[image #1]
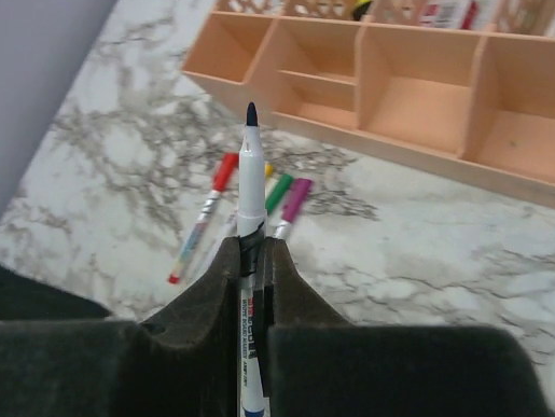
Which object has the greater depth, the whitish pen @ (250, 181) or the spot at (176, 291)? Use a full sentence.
In terms of distance to the camera, between the whitish pen @ (250, 181) and the spot at (176, 291) the larger belongs to the spot at (176, 291).
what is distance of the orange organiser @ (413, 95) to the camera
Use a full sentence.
The distance between the lens and the orange organiser @ (413, 95) is 32.0 cm.
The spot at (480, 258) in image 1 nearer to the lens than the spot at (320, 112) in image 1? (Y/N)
Y.
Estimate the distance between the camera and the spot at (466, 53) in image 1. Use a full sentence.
Measured from the camera, the spot at (466, 53) in image 1 is 26.2 cm away.
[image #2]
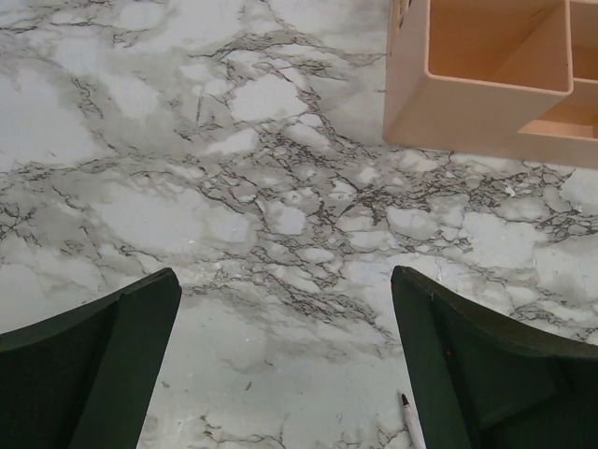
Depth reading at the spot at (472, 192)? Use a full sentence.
The spot at (472, 192) appears at a camera distance of 28.0 cm.
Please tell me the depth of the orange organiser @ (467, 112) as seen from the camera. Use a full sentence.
The image puts the orange organiser @ (467, 112) at a depth of 22.9 cm.
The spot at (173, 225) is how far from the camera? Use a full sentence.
The estimated depth of the spot at (173, 225) from the camera is 26.3 cm.
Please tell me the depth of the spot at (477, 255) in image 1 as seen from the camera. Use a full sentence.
The camera sees the spot at (477, 255) in image 1 at a depth of 28.9 cm.
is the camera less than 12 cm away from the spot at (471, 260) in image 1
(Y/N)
N.
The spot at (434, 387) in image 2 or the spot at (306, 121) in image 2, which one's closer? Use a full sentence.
Weighing the spot at (306, 121) in image 2 against the spot at (434, 387) in image 2 for camera distance, the nearer is the spot at (434, 387) in image 2.
